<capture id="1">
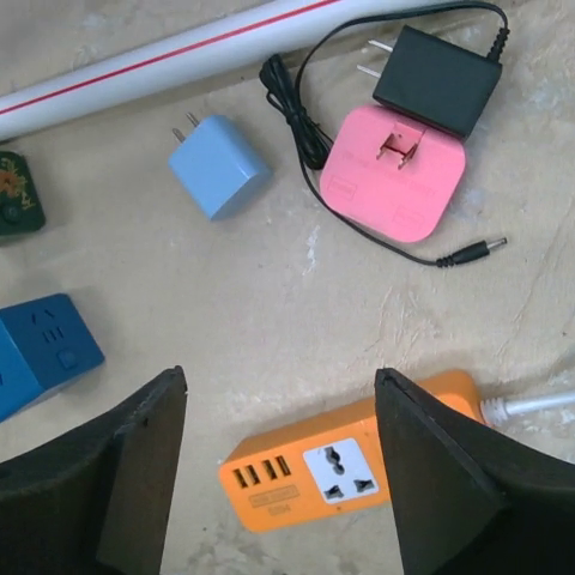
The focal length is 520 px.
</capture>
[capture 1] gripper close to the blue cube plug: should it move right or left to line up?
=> Left
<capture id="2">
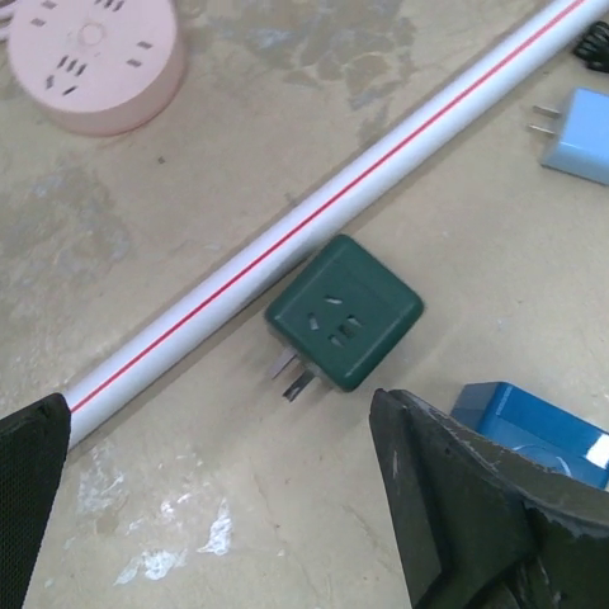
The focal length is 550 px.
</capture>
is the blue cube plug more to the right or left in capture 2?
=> Right
